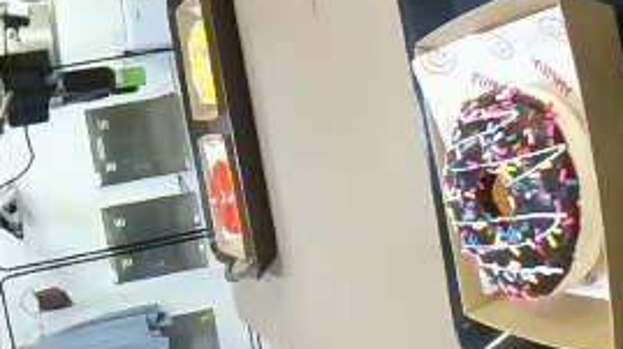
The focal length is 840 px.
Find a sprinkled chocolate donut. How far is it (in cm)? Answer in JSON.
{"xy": [512, 192], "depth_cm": 34.0}
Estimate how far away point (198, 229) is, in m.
4.685
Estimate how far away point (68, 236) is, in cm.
453.4
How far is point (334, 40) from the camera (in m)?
0.630
